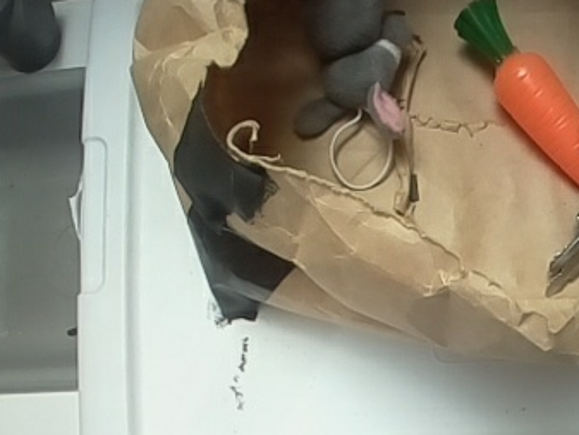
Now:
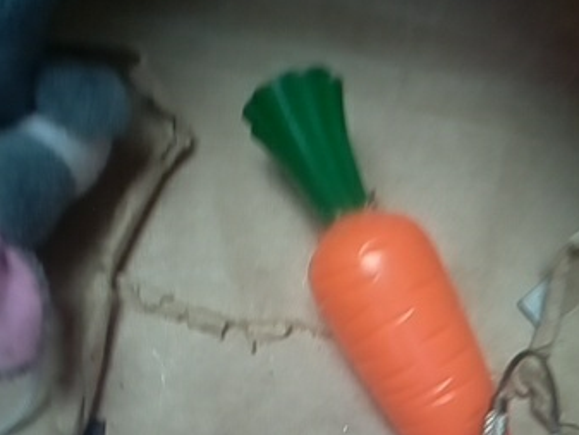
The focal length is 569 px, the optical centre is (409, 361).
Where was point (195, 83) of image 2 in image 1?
[419, 22]
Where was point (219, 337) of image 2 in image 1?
[455, 132]
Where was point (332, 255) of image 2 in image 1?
[504, 74]
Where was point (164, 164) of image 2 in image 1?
[416, 60]
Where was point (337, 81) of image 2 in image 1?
[493, 0]
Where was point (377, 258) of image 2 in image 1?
[524, 70]
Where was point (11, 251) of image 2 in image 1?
[383, 93]
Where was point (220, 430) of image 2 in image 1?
[465, 172]
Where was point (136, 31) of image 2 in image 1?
[388, 4]
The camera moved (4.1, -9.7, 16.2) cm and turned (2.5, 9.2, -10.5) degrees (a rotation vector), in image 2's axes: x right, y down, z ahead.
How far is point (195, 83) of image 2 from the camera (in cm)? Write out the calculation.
Match in image 1: (419, 22)
Lens distortion: too large to triangulate
Depth by eye ~ 13.5 cm
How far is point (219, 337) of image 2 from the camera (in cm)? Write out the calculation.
Match in image 1: (455, 132)
Lens distortion: small
With the camera's turn undone = (455, 132) rotated by (-2.5, -9.2, 10.5) degrees = (402, 165)
Parallax in x = 402 - 219 = 183 px
Pixels from centre = 402 - 409 = -7 px
Depth = (focal length * move right - pixels from centre * move ahead) / parallax = (569 * 4.1 - (-7) * 16.2) / 183 = (2332.9 - (-113.4)) / 183 = 2446.3 / 183 = 13.4 cm
